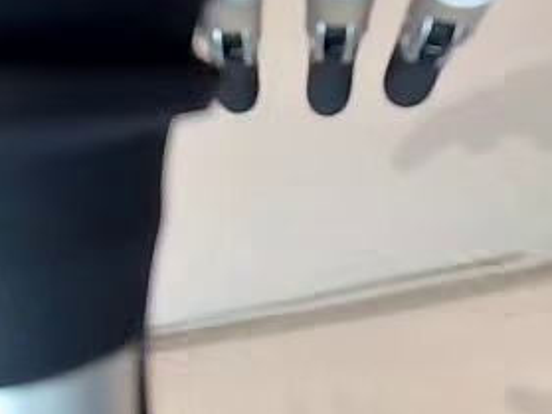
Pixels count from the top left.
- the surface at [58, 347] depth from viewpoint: 5.3 cm
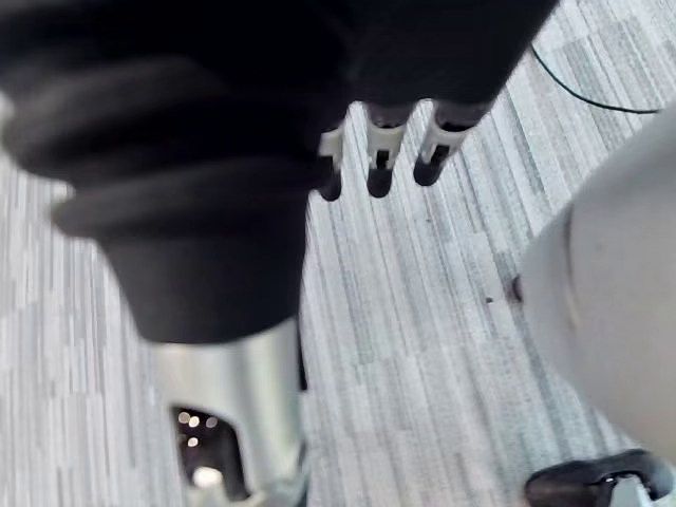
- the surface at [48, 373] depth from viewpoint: 120.3 cm
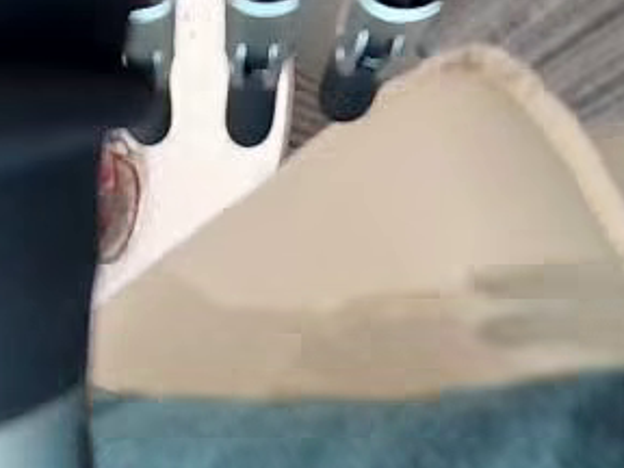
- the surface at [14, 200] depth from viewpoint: 5.0 cm
